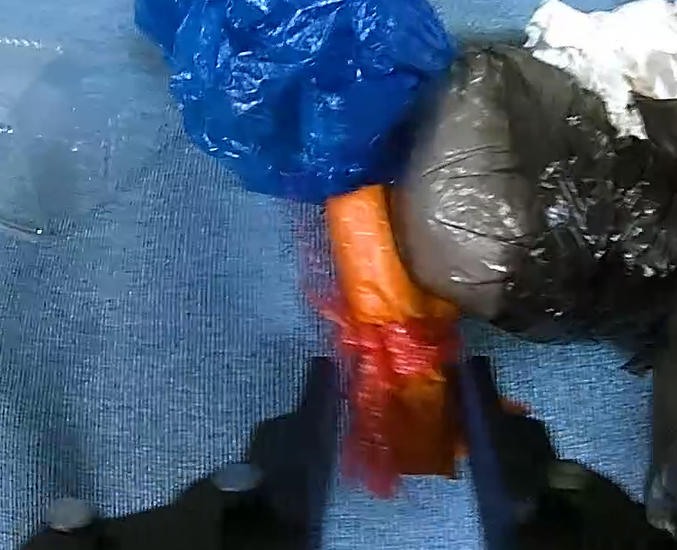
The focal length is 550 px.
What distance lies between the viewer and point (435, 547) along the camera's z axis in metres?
0.12

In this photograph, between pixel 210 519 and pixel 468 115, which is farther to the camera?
pixel 468 115

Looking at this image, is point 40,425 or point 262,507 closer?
point 262,507

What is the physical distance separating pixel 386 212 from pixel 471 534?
81 millimetres

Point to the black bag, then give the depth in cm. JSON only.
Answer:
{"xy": [664, 227], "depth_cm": 7.9}

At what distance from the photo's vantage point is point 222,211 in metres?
0.15

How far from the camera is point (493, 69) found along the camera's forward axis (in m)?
0.10

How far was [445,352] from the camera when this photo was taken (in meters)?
0.12

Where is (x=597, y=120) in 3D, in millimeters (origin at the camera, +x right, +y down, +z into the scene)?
(48, -28, 91)

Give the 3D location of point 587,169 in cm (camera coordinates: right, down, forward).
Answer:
(4.2, -1.8, 8.6)

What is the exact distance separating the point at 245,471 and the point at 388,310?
51mm

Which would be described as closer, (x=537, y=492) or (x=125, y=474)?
(x=537, y=492)

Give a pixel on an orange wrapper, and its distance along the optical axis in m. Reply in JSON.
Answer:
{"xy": [386, 281], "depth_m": 0.120}

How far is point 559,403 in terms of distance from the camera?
132mm

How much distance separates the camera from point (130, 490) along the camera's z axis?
0.13 meters

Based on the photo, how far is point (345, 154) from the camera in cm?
11.2

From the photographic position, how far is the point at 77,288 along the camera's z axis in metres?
0.15

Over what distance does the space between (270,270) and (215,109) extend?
0.166 feet

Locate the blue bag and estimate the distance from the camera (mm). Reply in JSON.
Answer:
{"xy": [287, 66], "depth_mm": 100}

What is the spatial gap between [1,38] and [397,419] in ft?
0.67
